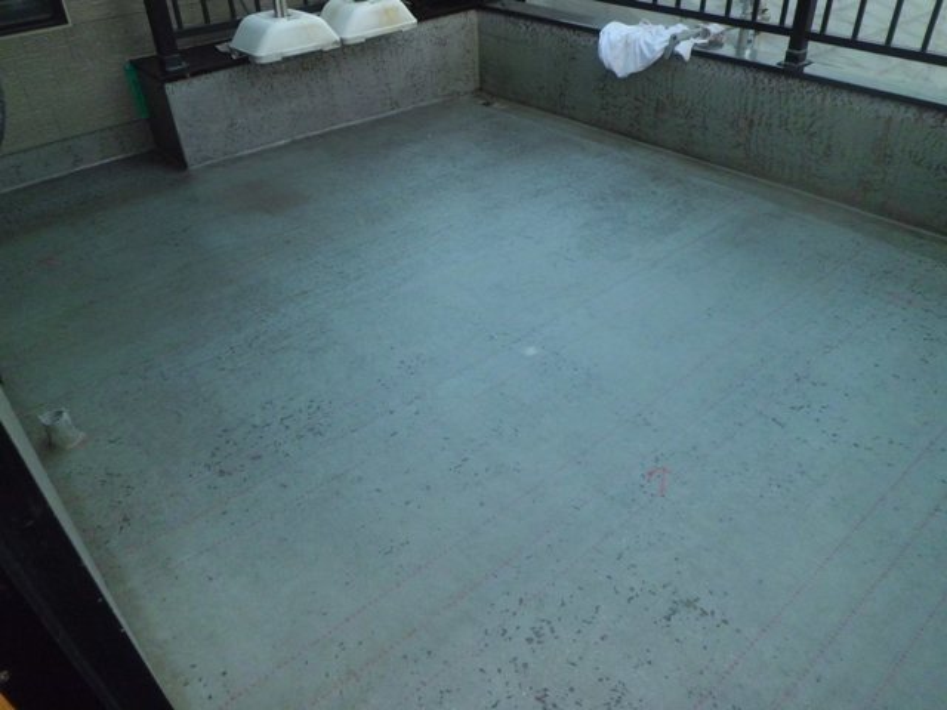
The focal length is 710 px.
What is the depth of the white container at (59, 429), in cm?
201.0
